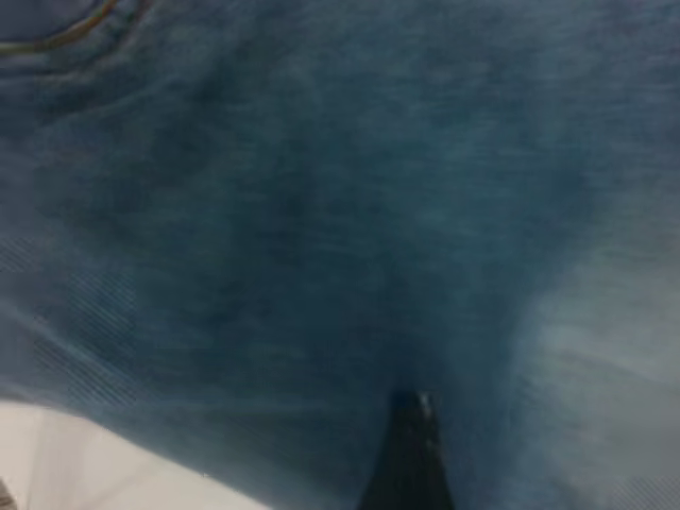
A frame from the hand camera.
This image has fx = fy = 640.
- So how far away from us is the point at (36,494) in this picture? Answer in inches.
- Roughly 17.0 inches.
